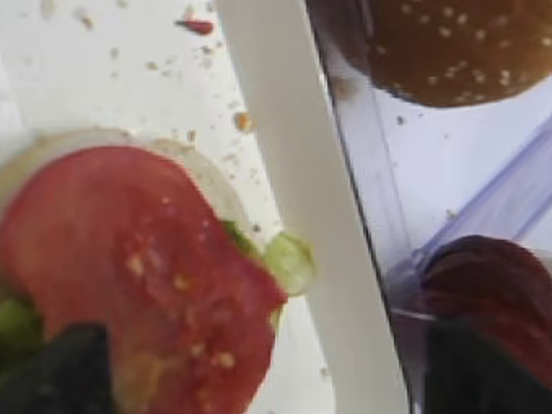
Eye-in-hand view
* **gripper tip distance to the red tomato slice at (134, 284):** 52 millimetres.
